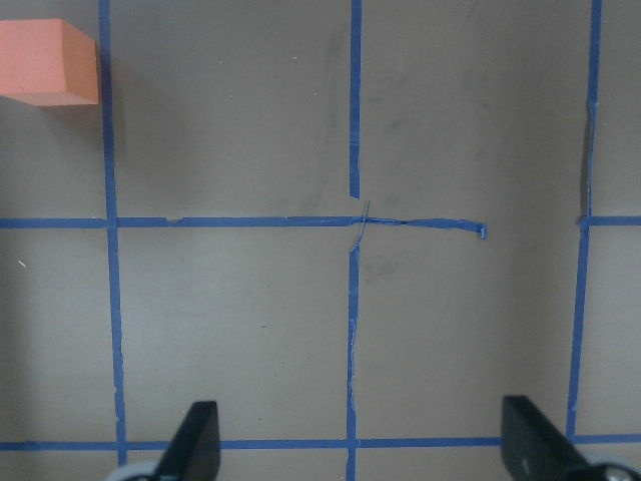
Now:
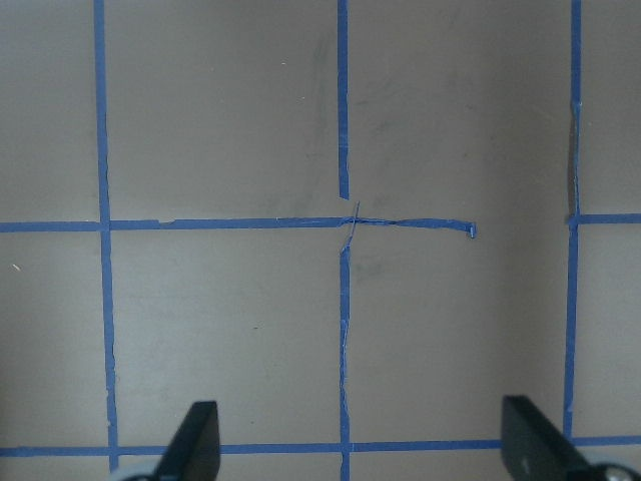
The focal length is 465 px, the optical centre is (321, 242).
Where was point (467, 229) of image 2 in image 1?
[478, 230]
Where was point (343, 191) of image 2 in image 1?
[353, 190]
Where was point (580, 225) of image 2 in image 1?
[591, 227]
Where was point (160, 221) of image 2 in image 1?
[168, 219]
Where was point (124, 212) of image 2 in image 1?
[131, 210]
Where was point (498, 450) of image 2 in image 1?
[498, 448]
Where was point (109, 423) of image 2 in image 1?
[117, 419]
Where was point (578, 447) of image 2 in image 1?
[579, 446]
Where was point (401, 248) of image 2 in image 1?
[410, 248]
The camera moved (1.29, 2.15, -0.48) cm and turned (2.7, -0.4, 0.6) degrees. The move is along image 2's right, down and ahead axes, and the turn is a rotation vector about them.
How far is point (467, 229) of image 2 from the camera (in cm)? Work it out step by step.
Same point in image 1: (478, 230)
Lens distortion: small
With the camera's turn undone = (478, 230) rotated by (-2.7, 0.4, -0.6) degrees = (482, 250)
Shift in y = 250 - 229 = 21 px
Pixels from centre = 250 - 242 = 8 px
Depth = (focal length · move down - pixels from centre · move ahead) / shift = (465 · 2.15 - 8 · (-0.48)) / 21 = (999.75 - (-3.84)) / 21 = 1003.59 / 21 = 47.8 cm
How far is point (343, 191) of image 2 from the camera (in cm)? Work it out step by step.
Same point in image 1: (353, 190)
Lens distortion: small
With the camera's turn undone = (353, 190) rotated by (-2.7, 0.4, -0.6) degrees = (356, 212)
Shift in y = 212 - 191 = 21 px
Pixels from centre = 212 - 242 = -30 px
Depth = (focal length · move down - pixels from centre · move ahead) / shift = (465 · 2.15 - (-30) · (-0.48)) / 21 = (999.75 - 14.4) / 21 = 985.35 / 21 = 46.9 cm
